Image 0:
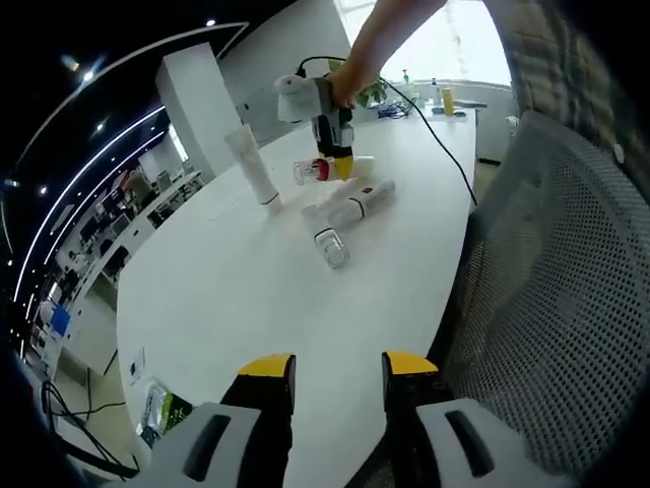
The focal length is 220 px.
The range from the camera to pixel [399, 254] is 9.6 inches.
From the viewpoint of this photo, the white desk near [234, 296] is 10.9 inches away.
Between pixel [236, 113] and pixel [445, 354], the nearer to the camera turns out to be pixel [445, 354].
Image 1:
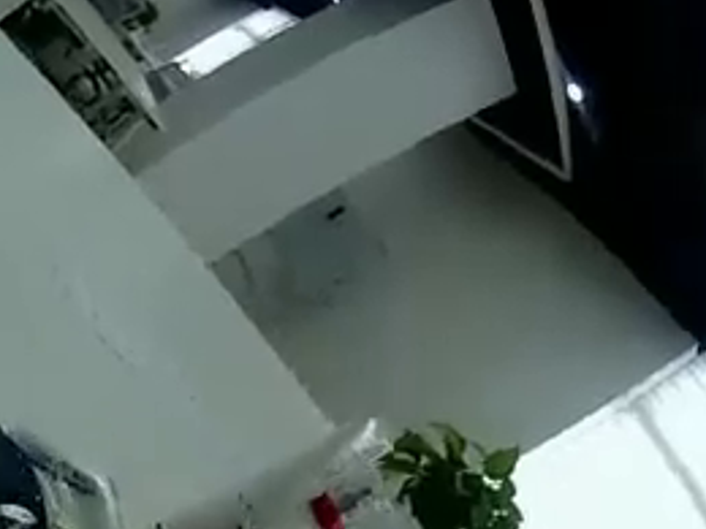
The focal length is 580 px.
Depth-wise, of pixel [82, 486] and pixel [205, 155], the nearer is pixel [82, 486].
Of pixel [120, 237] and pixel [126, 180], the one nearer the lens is pixel [120, 237].
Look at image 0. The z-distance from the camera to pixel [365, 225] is 11.8 inches.
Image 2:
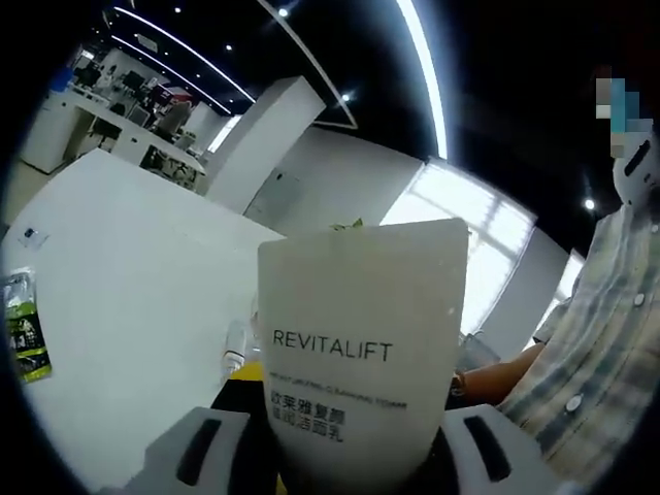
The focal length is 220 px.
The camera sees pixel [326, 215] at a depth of 121.4 inches.
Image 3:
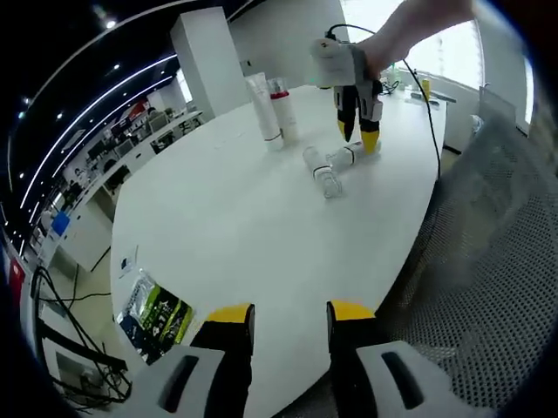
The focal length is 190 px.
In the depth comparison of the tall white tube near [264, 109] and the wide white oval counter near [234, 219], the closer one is the wide white oval counter.
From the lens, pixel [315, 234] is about 8.7 inches away.
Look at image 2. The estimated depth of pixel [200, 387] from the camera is 7.4 inches.
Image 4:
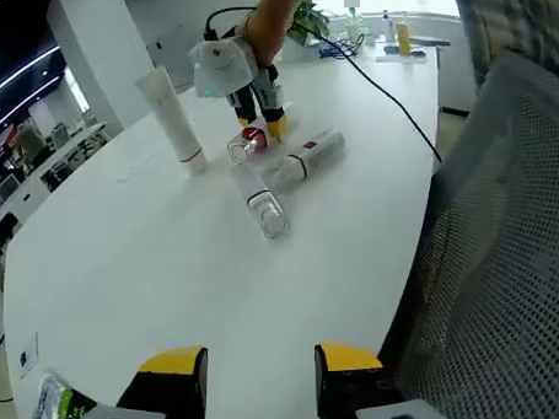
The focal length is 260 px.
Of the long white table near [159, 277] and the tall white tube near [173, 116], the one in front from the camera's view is the long white table.
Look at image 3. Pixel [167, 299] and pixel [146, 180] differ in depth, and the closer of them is pixel [167, 299].
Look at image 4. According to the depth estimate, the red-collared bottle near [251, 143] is 14.7 inches from the camera.
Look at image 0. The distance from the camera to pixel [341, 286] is 9.3 inches.
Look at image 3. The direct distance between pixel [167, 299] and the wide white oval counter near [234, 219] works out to 6.2 inches.
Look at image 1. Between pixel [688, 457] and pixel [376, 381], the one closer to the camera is pixel [688, 457].
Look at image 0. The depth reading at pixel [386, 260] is 9.6 inches.
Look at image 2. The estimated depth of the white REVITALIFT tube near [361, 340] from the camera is 2.0 inches.
